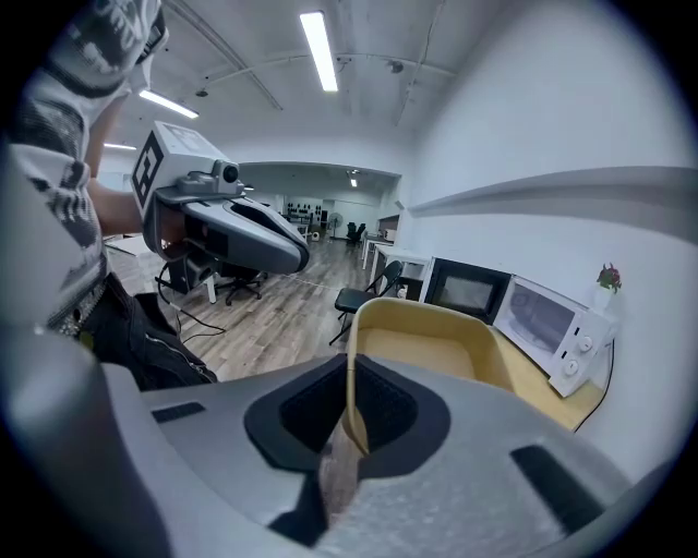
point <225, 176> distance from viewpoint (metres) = 0.116
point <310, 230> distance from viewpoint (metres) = 4.693
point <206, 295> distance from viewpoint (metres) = 1.678
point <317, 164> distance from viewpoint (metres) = 2.934
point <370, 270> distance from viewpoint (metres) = 3.731
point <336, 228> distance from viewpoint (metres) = 4.976
